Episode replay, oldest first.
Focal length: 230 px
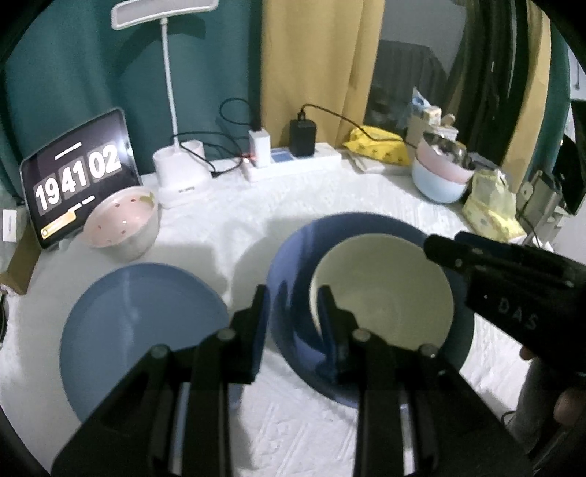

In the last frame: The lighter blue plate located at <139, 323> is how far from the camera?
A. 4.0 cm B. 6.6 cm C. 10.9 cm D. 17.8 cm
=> D
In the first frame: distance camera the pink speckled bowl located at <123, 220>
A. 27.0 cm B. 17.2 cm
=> A
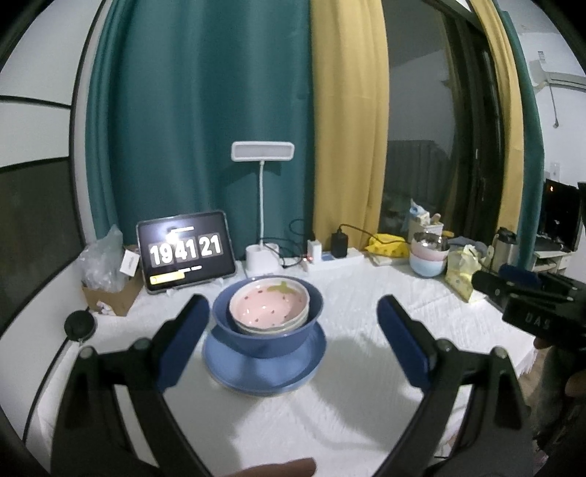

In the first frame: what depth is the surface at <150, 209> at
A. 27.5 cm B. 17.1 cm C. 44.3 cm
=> A
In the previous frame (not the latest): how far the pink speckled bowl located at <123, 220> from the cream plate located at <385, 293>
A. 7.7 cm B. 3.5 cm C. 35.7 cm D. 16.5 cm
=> C
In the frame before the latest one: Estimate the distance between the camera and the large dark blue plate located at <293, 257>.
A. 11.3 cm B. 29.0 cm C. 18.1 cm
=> C
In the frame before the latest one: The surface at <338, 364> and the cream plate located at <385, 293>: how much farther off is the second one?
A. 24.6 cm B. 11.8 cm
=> B
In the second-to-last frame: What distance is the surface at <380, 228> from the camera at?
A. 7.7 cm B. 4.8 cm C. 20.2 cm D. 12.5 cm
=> C
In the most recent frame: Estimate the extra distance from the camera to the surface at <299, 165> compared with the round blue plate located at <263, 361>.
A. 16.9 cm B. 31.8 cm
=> B
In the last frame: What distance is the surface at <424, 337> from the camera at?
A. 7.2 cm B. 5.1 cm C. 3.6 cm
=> A
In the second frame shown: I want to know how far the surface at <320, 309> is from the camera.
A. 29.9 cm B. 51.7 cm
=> A
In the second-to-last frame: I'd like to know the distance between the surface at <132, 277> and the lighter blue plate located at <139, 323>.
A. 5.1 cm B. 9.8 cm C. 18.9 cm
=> A
